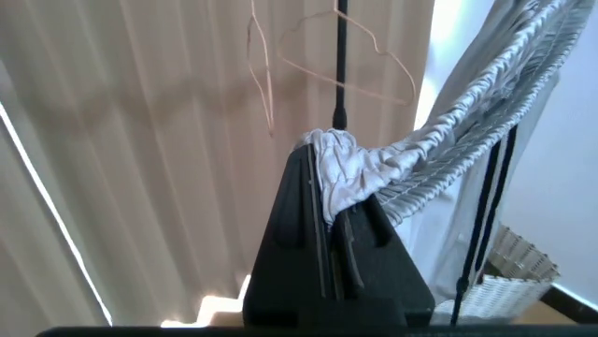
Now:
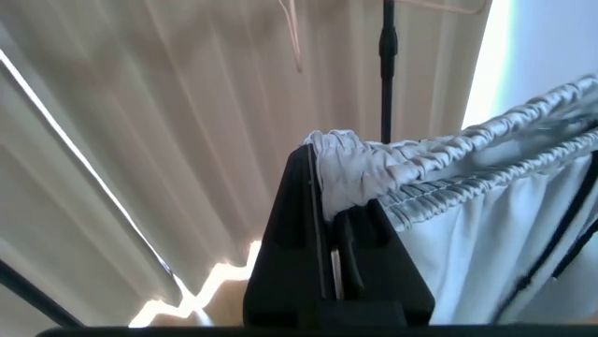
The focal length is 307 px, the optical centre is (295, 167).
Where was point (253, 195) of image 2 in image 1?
[212, 247]
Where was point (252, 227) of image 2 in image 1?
[207, 282]
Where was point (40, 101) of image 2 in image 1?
[20, 144]
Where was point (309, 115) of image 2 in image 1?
[270, 175]
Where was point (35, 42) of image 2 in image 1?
[31, 92]
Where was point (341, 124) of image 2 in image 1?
hidden
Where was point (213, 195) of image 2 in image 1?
[172, 245]
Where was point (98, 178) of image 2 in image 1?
[59, 222]
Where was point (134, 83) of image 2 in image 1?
[115, 135]
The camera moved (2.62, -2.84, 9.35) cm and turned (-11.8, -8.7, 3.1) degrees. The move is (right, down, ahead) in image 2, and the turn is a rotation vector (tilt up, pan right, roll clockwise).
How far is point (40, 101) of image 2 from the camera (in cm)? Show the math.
In image 1: (20, 144)
Lens distortion: small
With the camera's turn undone = (20, 144) rotated by (11.8, 8.7, -3.1) degrees = (86, 98)
Disparity in x = 86 − 40 = 46 px
Pixels from centre = 86 − 295 = -209 px
Depth = (focal length × move right − pixels from centre × move ahead) ÷ disparity = (307 × 2.62 − (-209) × 9.35) ÷ 46 = (804.34 − (-1954.15)) ÷ 46 = 2758.49 ÷ 46 = 60.0 cm
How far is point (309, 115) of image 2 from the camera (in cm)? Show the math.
In image 1: (270, 175)
Lens distortion: small
With the camera's turn undone = (270, 175) rotated by (11.8, 8.7, -3.1) degrees = (316, 111)
Disparity in x = 316 − 309 = 7 px, too small to triangulate
Estimated depth ≈ 93.6 cm
